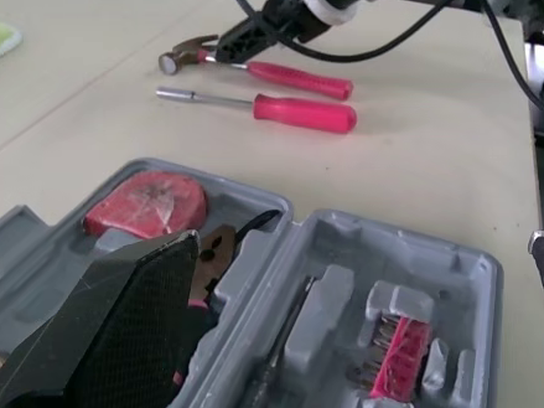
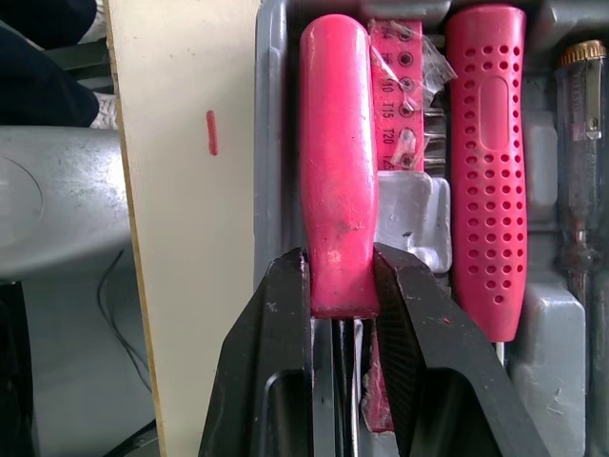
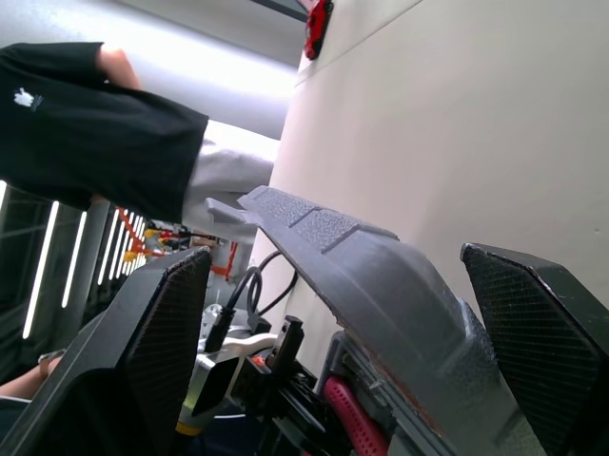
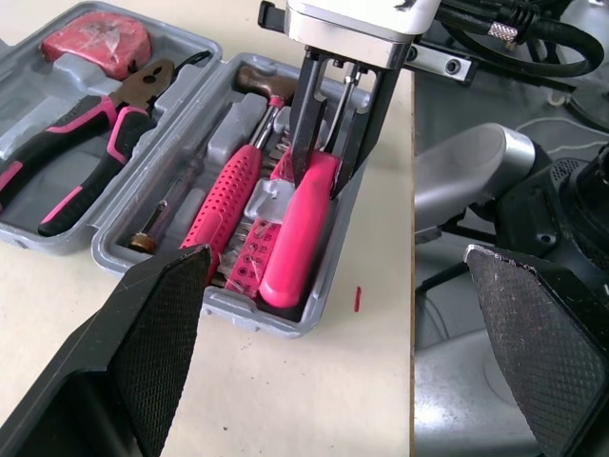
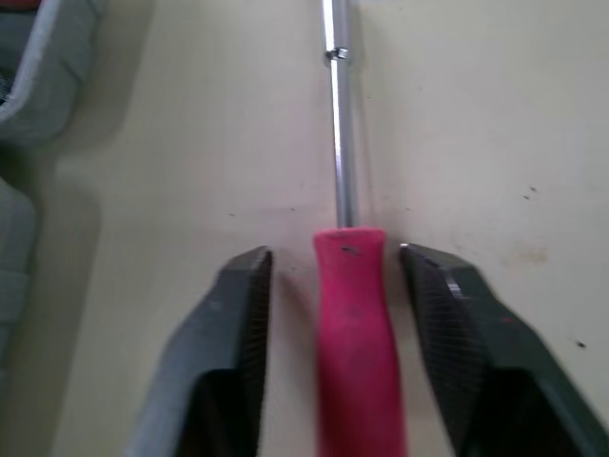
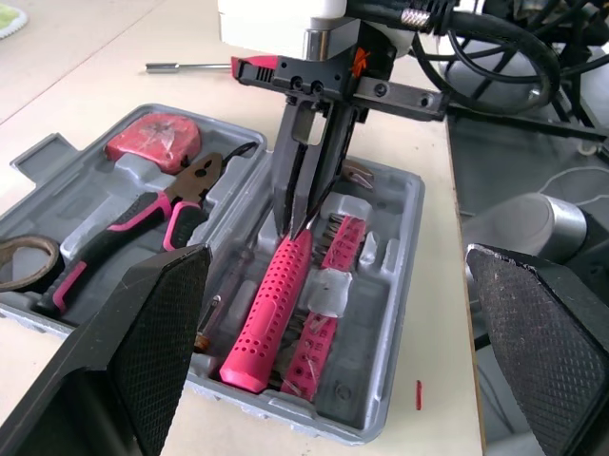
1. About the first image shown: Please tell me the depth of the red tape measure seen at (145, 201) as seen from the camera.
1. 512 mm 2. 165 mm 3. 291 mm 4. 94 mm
3
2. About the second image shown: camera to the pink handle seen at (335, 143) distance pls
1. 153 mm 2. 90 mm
2
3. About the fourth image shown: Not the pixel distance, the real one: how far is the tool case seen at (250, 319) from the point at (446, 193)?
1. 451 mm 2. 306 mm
2
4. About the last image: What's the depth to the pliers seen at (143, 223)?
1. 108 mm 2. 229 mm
2
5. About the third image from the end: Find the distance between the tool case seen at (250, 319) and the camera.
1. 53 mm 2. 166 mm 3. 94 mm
2
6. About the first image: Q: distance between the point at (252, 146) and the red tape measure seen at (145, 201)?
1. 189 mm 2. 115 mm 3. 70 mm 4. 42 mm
2
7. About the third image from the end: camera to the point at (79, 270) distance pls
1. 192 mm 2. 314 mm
1
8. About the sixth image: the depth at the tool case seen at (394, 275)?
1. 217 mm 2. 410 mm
1
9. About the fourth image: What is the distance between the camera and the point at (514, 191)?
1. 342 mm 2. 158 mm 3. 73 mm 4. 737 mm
1
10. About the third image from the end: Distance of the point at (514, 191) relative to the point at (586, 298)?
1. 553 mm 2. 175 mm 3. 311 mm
3
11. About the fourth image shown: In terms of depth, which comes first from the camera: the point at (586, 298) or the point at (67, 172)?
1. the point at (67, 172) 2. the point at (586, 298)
2
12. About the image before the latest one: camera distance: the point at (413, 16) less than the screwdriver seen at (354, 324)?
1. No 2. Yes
1
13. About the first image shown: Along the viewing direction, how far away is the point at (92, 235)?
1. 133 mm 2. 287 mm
2
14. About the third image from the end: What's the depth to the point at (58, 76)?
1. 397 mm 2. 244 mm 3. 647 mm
2
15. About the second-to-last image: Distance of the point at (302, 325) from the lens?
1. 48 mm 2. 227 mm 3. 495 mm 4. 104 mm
4
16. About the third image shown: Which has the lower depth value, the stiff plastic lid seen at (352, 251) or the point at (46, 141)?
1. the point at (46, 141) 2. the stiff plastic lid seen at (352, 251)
2
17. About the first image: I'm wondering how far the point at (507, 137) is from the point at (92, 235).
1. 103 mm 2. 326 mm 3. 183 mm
2
